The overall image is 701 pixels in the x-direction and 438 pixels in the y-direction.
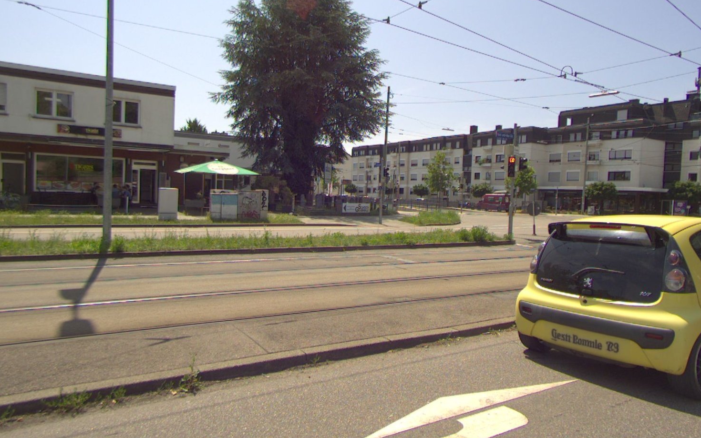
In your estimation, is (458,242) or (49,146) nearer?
(458,242)

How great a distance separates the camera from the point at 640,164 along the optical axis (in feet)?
211

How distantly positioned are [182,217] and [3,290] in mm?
15010

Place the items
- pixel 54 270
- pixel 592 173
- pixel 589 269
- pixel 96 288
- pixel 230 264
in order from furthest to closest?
pixel 592 173 > pixel 230 264 > pixel 54 270 > pixel 96 288 > pixel 589 269

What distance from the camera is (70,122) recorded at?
23.6 metres

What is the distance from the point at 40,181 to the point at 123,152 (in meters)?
4.48

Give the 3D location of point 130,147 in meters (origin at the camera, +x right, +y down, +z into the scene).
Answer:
(-13.03, -4.03, 27.13)

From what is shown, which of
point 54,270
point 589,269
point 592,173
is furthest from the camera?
point 592,173

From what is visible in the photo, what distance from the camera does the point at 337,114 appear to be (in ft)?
120

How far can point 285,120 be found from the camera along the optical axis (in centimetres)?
3682

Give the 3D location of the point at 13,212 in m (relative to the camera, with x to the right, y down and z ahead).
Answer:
(-13.19, -0.24, 17.78)

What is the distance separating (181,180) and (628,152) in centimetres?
5952

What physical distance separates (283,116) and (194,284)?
100 ft

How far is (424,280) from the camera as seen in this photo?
8416 mm

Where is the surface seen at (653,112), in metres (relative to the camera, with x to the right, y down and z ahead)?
(42.67, -14.52, 67.83)

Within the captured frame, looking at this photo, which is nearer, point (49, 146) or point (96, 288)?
point (96, 288)

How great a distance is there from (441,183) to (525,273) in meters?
74.8

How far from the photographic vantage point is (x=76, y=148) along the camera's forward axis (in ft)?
84.0

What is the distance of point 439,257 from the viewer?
11712 millimetres

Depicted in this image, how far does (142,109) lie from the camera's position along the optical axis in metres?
25.5

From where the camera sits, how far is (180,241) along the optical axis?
10.8 meters

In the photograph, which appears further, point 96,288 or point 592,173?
point 592,173

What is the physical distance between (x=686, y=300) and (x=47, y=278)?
8.03 meters
